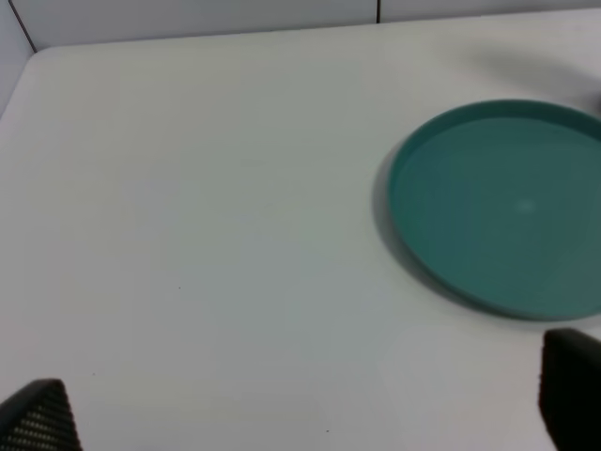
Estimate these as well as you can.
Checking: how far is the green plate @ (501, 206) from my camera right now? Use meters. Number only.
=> 0.489
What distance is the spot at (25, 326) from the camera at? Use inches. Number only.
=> 17.7
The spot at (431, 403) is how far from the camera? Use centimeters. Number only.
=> 38.6
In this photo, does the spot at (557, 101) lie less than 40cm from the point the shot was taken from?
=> No
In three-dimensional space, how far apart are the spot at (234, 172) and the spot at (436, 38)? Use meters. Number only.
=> 0.297
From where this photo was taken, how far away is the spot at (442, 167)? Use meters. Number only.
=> 0.522
